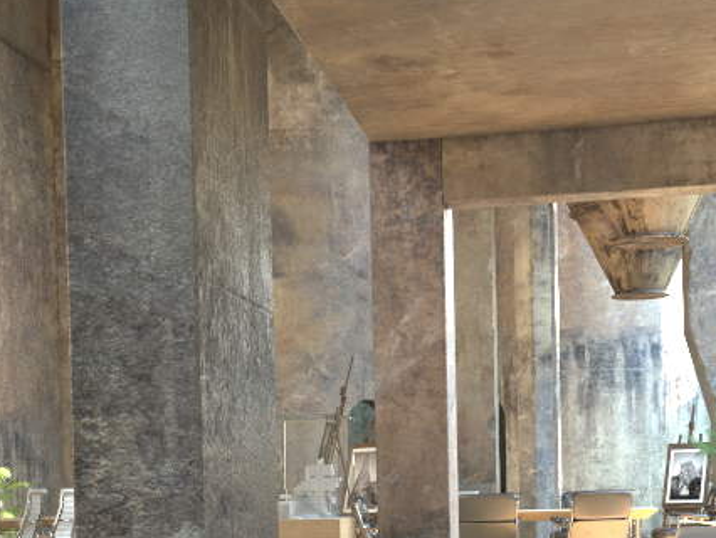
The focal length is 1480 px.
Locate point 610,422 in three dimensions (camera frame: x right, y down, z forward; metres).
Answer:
(4.32, 2.62, 25.31)

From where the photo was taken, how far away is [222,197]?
17.2 feet

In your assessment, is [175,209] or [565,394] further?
[565,394]

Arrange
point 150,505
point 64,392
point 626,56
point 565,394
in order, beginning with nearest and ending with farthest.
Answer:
point 150,505
point 626,56
point 565,394
point 64,392

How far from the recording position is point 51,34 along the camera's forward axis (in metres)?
28.2

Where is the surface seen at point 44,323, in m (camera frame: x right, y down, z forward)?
(-5.64, 0.98, 26.70)

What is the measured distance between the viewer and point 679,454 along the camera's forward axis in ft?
69.8

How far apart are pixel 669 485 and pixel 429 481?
386 inches

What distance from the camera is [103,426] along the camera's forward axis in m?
4.84

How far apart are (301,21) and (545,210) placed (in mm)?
9572

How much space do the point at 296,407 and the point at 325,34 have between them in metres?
16.9

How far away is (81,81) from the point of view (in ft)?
16.4

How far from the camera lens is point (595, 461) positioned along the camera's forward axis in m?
25.2

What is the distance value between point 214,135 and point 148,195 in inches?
15.3

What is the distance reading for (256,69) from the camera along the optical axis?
5889mm

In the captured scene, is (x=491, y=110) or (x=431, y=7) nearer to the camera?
(x=431, y=7)

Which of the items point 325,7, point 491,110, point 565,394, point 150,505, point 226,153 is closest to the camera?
point 150,505

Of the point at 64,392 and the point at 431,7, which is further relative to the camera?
the point at 64,392

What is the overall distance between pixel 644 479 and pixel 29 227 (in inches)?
456

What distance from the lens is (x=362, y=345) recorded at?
26808 millimetres

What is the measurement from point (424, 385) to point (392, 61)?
10.0 ft

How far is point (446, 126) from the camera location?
1233cm

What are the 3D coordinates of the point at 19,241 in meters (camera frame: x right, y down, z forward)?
(-5.86, -0.46, 25.87)
